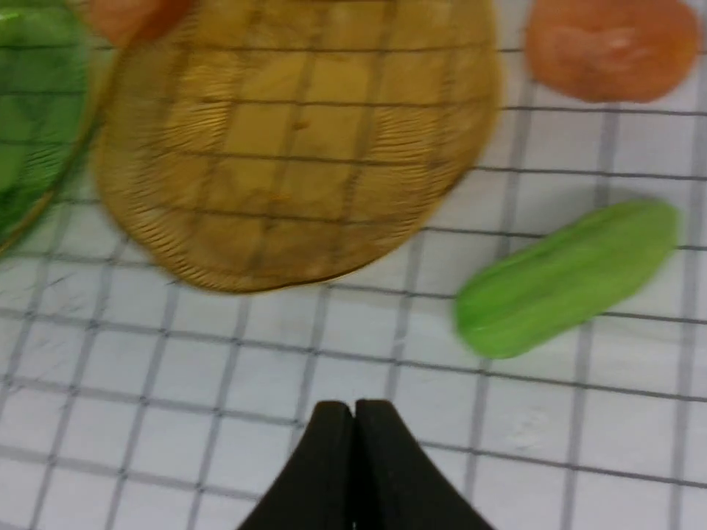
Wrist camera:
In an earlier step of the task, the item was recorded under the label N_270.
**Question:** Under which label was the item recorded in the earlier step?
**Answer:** The item was recorded under the label N_270.

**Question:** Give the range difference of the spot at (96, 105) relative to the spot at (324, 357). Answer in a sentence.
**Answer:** The range offset of the spot at (96, 105) beyond the spot at (324, 357) is 7.5 centimeters.

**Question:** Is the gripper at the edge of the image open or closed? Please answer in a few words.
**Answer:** It appears closed.

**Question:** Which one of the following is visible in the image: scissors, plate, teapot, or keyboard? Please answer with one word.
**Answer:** Plate

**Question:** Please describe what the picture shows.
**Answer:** The picture shows a dark gripper above a white surface with a grid of dark lines, on which there are a translucent amber dish, part of a green dish, an elongated green object, and reddish-orange rounded objects.

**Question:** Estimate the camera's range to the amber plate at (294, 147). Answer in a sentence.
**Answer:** The estimated depth of the amber plate at (294, 147) from the camera is 43.3 centimeters.

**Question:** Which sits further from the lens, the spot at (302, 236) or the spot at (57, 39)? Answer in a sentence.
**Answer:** Measured from the camera, the farther of the spot at (57, 39) and the spot at (302, 236) is the spot at (57, 39).

